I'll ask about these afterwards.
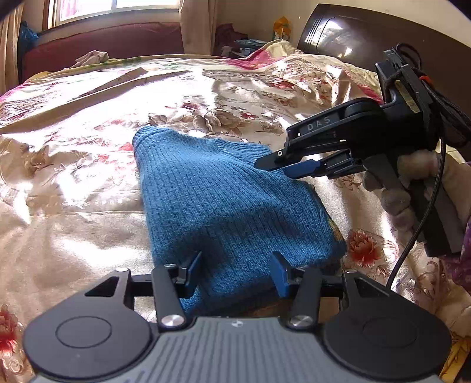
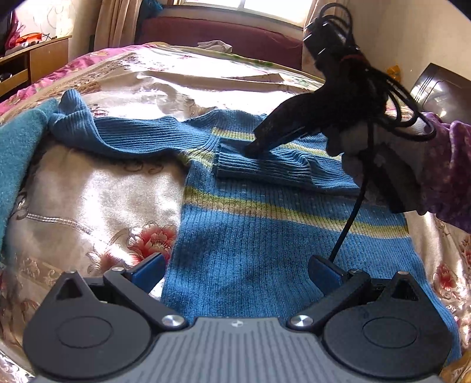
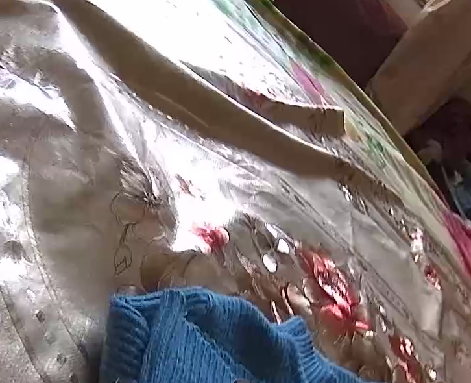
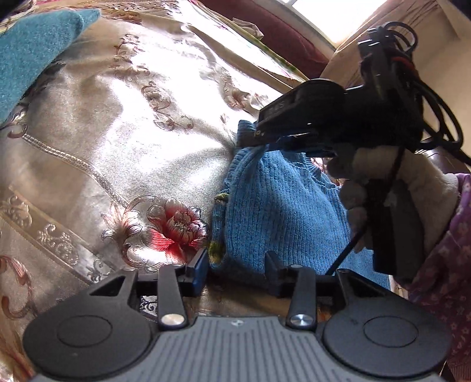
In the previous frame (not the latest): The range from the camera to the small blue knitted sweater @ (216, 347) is 9.8 inches.
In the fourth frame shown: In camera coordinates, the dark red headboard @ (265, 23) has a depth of 57.5 inches.
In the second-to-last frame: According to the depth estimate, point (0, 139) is 8.9 inches from the camera.
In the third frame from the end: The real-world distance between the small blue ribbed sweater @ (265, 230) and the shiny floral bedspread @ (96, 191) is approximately 6.9 inches.
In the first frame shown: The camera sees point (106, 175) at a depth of 10.1 inches.
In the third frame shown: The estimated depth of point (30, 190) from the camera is 8.9 inches.
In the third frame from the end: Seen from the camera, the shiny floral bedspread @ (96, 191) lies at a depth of 7.5 inches.
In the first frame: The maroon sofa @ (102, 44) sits 48.6 inches from the camera.
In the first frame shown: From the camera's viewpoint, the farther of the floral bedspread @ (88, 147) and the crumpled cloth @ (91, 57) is the crumpled cloth.
